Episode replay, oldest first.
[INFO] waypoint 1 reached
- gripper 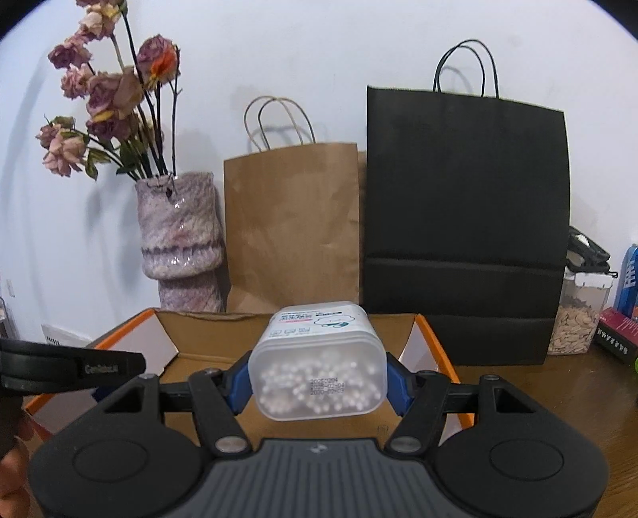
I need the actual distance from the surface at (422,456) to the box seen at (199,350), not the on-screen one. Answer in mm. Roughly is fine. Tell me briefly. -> Estimated: 354 millimeters.
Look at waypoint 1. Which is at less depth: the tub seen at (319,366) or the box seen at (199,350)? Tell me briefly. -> The tub is in front.
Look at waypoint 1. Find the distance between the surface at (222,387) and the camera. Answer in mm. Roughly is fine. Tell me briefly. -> Somewhere near 96 millimeters.
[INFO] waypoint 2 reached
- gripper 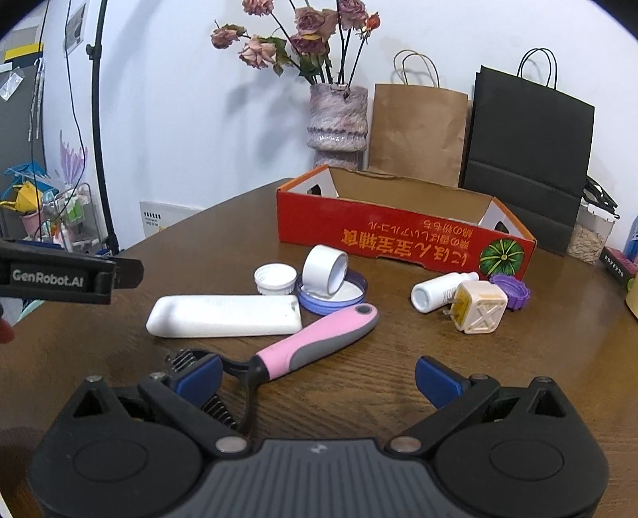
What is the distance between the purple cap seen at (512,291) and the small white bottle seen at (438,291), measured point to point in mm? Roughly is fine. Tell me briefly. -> Around 108 millimeters, point to point.
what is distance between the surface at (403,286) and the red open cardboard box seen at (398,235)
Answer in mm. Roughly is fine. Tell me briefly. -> About 64 millimeters apart.
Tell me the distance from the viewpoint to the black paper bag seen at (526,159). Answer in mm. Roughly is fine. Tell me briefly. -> It's roughly 424 millimeters from the lens.
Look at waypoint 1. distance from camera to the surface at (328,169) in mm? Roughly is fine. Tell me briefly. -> Approximately 359 millimeters.
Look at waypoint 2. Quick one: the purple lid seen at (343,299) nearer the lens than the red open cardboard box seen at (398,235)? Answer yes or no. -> yes
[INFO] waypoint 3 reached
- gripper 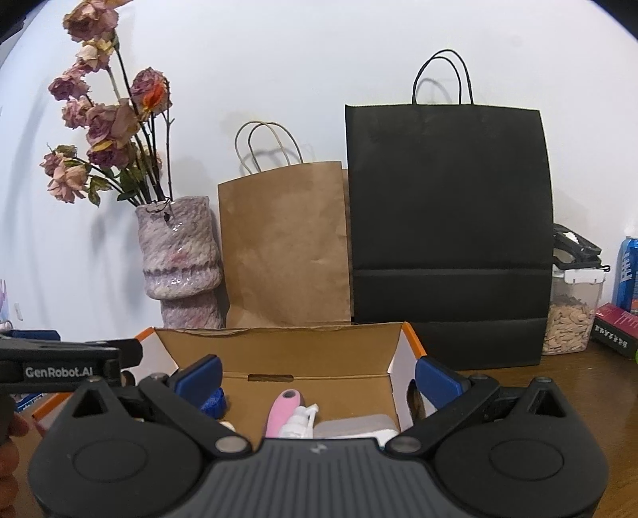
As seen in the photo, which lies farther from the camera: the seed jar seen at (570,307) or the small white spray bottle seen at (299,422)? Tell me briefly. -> The seed jar is further away.
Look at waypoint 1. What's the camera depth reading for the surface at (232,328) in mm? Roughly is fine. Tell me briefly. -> Depth: 341 millimeters.
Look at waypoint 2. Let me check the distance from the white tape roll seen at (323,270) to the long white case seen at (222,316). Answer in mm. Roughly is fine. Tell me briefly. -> About 95 millimeters.
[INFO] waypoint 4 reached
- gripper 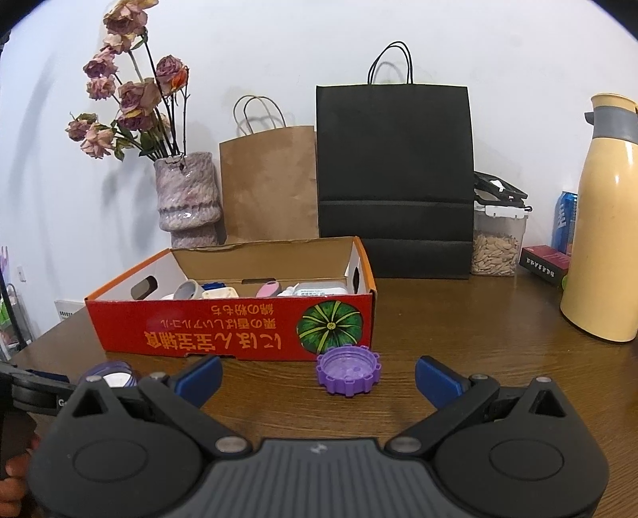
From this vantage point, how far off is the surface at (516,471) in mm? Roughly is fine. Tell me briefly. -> 40 millimeters.
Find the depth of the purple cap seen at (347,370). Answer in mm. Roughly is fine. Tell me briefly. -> Somewhere near 238 millimeters.
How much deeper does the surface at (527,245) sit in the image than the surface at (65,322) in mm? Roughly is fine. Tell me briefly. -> Something like 153 millimeters.
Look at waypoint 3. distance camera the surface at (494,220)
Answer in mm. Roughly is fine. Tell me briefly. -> 293 millimeters, roughly.
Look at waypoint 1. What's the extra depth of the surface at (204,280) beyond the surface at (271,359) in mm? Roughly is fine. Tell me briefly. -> 317 millimeters farther.
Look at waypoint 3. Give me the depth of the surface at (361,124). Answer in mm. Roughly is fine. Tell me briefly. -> The camera is 309 millimeters from the surface at (361,124).
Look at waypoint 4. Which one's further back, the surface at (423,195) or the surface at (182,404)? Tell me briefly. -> The surface at (423,195), I'd say.
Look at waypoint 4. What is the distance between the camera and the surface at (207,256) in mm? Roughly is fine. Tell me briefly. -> The surface at (207,256) sits about 488 millimeters away.
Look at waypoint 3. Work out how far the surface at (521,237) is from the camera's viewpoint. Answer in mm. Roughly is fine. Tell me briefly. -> The surface at (521,237) sits about 286 millimeters away.
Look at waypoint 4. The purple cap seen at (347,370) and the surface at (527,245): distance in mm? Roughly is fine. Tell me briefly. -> I'd say 547 millimeters.
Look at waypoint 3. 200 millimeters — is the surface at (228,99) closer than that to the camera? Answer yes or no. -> no
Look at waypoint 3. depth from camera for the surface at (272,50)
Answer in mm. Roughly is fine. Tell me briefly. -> It's about 390 millimeters away.
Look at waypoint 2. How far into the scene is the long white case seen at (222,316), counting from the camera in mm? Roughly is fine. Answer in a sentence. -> The long white case seen at (222,316) sits about 233 millimeters away.
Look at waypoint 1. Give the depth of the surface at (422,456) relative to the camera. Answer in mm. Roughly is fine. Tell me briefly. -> It's about 54 millimeters away.
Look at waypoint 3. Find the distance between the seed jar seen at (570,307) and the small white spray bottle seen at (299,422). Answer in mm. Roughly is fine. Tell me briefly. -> The distance is about 374 millimeters.
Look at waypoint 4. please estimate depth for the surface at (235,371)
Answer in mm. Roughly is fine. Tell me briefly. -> The camera is 274 millimeters from the surface at (235,371).
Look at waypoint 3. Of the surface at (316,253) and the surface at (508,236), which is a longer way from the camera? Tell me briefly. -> the surface at (316,253)
